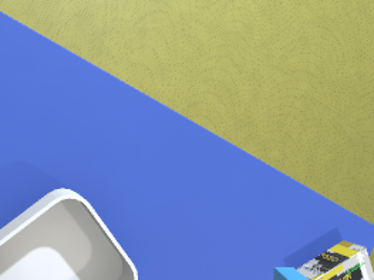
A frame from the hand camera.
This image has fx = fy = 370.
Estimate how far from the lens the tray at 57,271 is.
0.38 metres.

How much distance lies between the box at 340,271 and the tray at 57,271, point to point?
0.36 metres.

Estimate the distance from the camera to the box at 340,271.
0.53 metres.

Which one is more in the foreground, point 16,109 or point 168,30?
Point 16,109.

